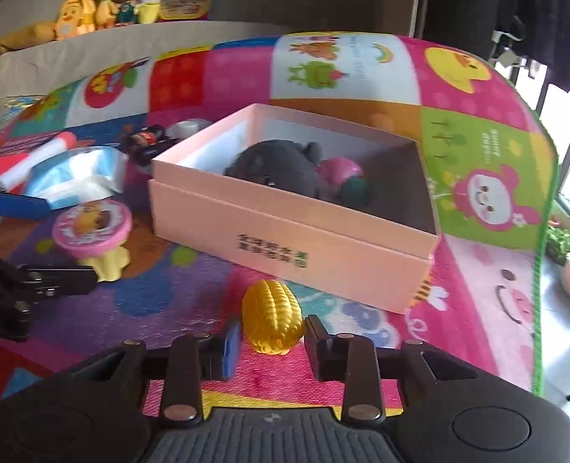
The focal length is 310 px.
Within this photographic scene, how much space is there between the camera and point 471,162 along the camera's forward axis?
1.165 feet

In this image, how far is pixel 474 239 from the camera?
319 mm

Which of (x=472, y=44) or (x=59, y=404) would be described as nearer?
(x=59, y=404)

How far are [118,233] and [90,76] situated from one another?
516 mm

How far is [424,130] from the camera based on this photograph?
0.367 meters

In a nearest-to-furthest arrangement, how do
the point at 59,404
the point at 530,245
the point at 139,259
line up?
the point at 59,404 → the point at 139,259 → the point at 530,245

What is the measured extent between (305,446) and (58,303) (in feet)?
0.660

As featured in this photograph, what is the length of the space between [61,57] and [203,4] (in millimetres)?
711

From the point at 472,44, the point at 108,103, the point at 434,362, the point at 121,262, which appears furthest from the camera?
the point at 472,44

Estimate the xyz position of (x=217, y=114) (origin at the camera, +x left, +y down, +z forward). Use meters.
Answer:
(0.093, -0.167, 0.414)

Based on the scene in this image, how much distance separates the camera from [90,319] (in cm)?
16.6

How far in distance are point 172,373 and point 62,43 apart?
5.442ft

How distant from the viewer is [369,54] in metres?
0.388

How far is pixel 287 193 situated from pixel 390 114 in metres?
0.268

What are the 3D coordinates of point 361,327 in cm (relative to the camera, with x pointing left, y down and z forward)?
(-5.1, 6.3, 19.4)

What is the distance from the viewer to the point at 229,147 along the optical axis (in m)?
0.320

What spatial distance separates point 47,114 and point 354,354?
27.05 inches

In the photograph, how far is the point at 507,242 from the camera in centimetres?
31.6

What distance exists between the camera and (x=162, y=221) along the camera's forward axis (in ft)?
0.741

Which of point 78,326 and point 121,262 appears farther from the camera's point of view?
point 121,262

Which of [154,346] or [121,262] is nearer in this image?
[154,346]

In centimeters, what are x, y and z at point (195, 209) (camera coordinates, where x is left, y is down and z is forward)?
(6.1, -1.6, 20.9)

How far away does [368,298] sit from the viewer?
206 millimetres
